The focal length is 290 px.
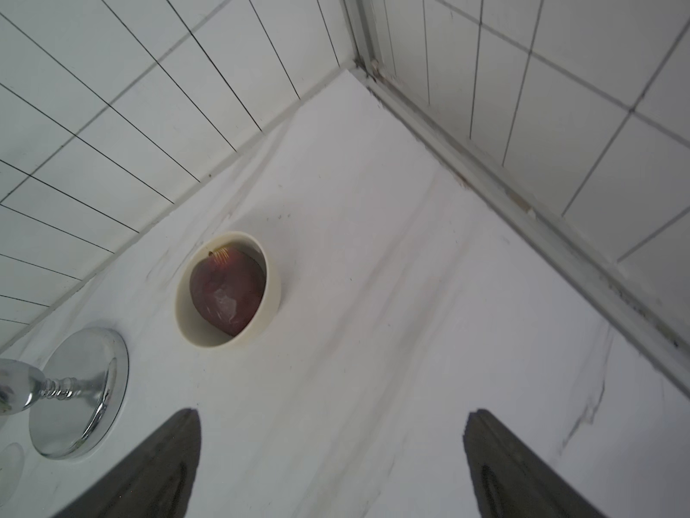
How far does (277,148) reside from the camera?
42.1cm

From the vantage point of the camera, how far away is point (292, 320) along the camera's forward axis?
0.312 meters

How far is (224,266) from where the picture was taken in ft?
0.876

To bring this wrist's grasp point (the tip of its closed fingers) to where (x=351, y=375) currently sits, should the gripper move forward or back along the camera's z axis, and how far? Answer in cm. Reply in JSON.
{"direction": "forward", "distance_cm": 17.9}

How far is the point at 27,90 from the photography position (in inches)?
11.78

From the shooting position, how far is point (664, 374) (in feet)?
0.704

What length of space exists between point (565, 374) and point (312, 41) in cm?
44.1

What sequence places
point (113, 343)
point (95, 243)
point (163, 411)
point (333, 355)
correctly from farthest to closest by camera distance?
point (95, 243)
point (113, 343)
point (163, 411)
point (333, 355)

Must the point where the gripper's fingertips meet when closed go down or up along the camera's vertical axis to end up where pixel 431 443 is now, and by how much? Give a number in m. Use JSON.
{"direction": "down", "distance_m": 0.088}

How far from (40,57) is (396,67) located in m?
0.404

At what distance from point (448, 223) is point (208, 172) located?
0.368m

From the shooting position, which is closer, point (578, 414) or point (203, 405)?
point (578, 414)

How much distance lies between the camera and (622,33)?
0.620 feet

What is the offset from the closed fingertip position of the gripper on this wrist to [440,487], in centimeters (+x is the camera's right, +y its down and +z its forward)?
(7.6, 11.2, 13.0)

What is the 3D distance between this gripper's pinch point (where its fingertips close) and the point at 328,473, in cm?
19.9

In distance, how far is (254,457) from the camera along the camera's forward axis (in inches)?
10.80

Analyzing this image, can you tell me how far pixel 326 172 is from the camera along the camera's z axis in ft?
1.226

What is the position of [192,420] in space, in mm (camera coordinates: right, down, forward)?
(-47, 46, 87)

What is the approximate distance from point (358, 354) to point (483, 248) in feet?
0.496

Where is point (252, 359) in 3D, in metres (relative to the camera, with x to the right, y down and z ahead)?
(-0.102, 0.102, 0.311)

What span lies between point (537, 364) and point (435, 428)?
93mm

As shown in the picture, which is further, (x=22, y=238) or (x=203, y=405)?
(x=22, y=238)

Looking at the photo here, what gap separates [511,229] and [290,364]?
0.814 ft

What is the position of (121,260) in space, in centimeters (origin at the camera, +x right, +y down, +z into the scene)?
(-35.9, 0.2, 44.8)

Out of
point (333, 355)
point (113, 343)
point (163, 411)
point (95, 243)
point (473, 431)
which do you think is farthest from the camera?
point (95, 243)

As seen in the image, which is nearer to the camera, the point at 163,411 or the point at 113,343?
the point at 163,411

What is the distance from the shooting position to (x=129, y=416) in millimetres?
336
